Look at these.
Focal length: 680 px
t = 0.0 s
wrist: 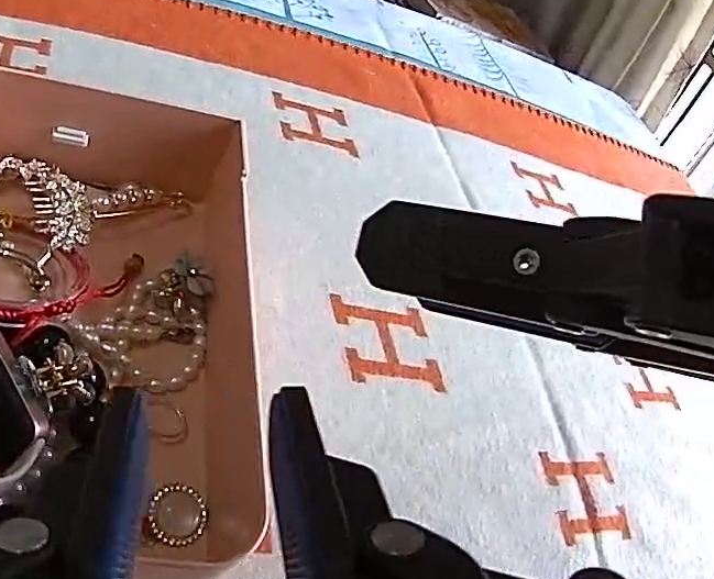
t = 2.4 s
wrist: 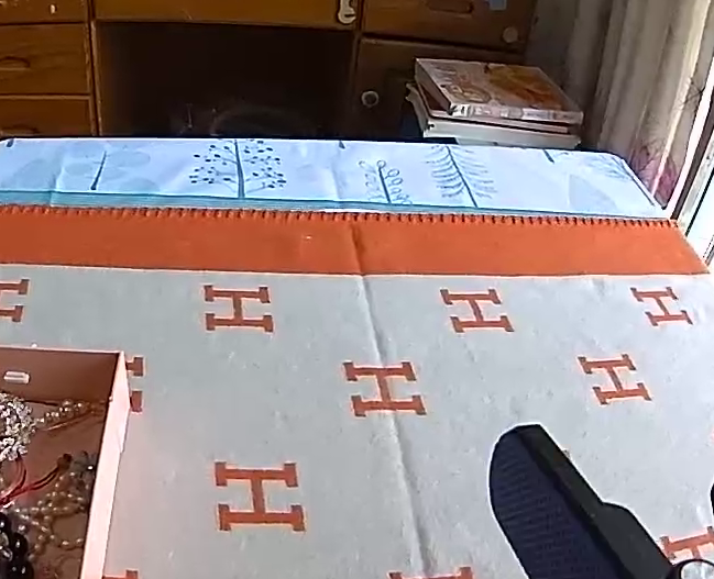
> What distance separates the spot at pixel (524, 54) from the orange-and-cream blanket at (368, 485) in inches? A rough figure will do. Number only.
43
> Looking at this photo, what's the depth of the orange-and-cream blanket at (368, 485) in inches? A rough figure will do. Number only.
15
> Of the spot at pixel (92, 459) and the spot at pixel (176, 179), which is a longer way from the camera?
spot at pixel (176, 179)
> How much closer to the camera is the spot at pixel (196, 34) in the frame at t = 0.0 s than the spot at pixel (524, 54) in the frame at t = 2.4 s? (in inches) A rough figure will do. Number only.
34
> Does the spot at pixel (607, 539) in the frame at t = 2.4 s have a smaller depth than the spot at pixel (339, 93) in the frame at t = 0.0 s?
Yep.
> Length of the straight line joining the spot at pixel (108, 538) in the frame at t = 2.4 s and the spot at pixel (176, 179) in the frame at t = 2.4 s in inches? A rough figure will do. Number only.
13
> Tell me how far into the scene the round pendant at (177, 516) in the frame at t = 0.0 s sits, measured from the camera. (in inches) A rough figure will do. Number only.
8
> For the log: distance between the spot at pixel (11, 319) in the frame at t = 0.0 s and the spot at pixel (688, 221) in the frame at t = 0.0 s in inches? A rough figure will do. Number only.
7
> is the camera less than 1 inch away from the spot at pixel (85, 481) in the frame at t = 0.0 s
Nope.
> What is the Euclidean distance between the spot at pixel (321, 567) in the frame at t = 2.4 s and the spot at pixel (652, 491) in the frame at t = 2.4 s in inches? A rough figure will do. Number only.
9
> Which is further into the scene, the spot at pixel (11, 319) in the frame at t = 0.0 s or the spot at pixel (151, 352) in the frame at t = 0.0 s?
spot at pixel (151, 352) in the frame at t = 0.0 s
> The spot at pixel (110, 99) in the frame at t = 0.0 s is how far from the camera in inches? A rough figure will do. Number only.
9
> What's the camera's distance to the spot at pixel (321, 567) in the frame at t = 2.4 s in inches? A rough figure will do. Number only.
13
